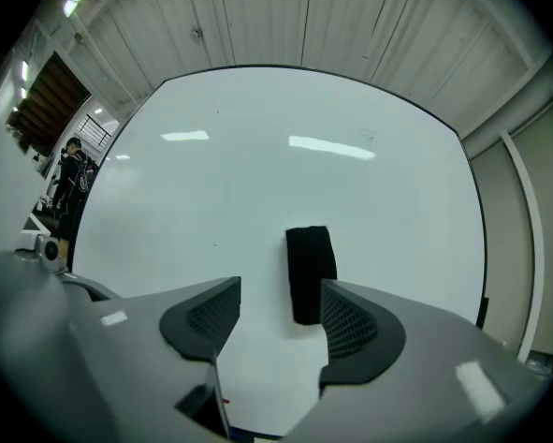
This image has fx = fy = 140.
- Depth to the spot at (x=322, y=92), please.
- The depth is 9.7 in.
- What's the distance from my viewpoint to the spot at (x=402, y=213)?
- Maybe 7.1 in.
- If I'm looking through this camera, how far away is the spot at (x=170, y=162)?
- 8.6 in, roughly.
